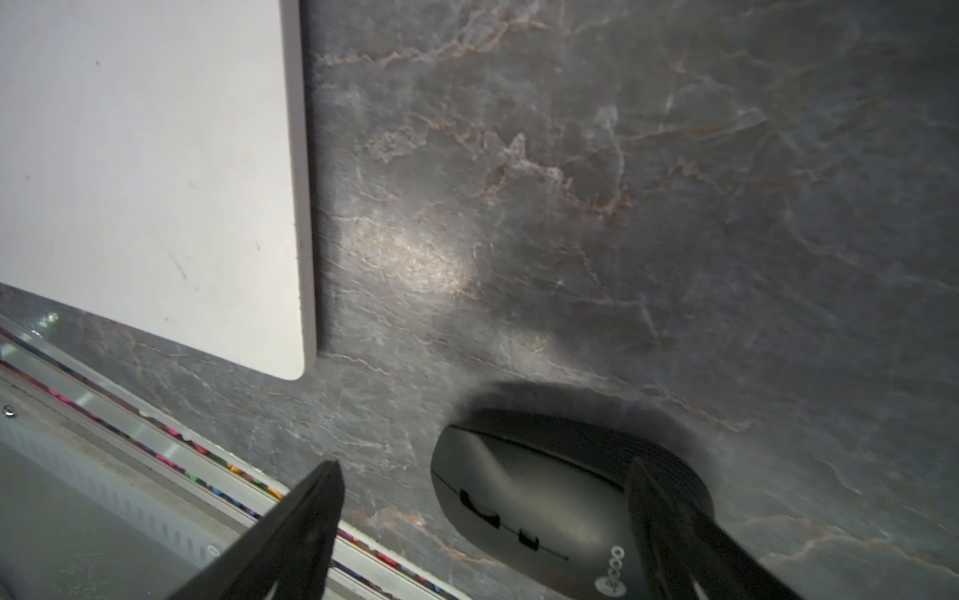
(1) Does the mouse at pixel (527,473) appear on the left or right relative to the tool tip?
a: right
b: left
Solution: a
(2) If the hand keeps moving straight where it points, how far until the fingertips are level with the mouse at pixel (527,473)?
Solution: 0.6 in
